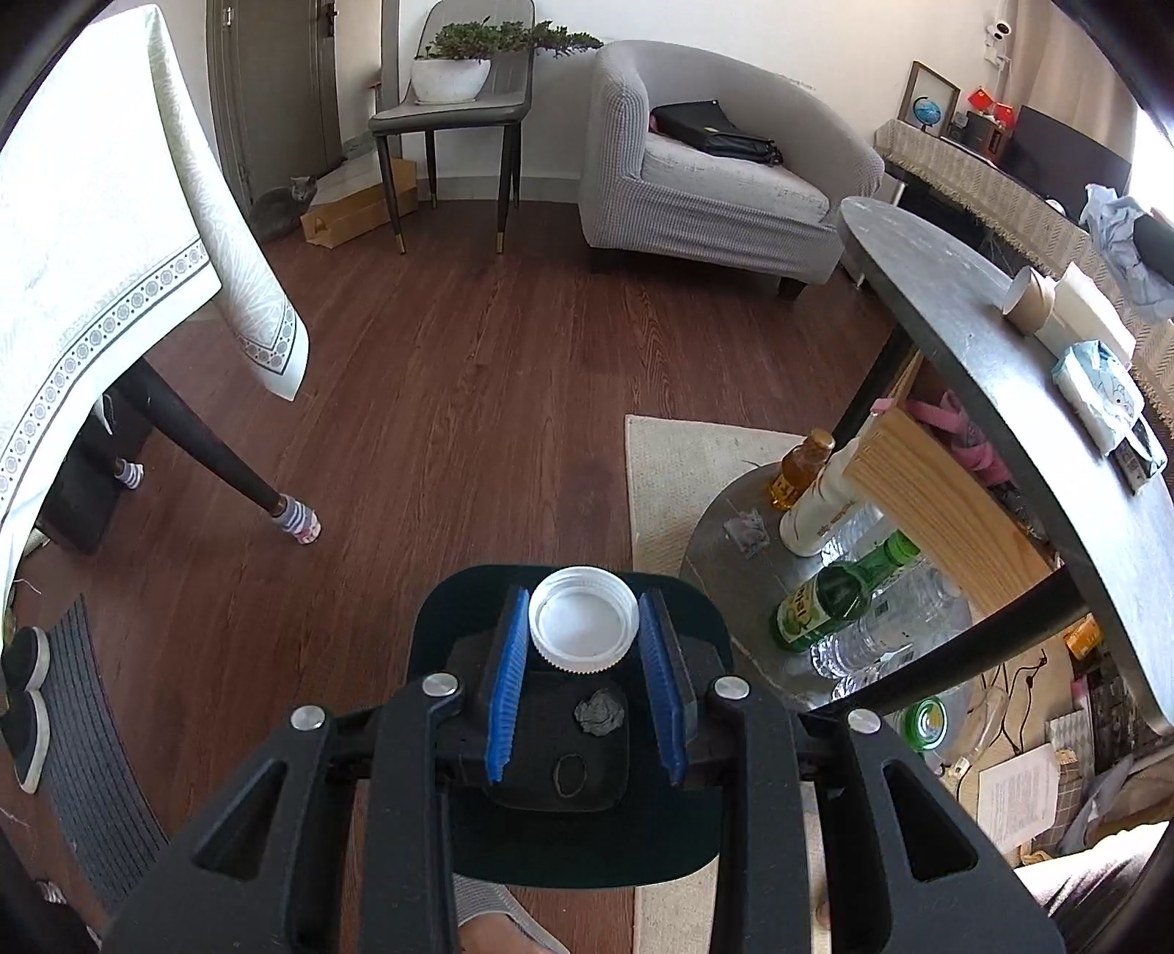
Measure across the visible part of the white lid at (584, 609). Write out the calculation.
Real size: about 2.8 cm
Edge pixels: (584, 566), (584, 673)
Apparent size = 673 - 566 = 107 px
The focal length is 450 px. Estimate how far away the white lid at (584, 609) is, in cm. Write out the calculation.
Distance = focal length * real size / apparent size = 450 * 2.8 / 107 = 11.8 cm
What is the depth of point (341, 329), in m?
0.886
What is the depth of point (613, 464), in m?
0.732
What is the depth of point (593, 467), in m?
0.724
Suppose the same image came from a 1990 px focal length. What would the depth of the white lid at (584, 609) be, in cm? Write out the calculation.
Distance = focal length * real size / apparent size = 1990 * 2.8 / 107 = 52.1 cm
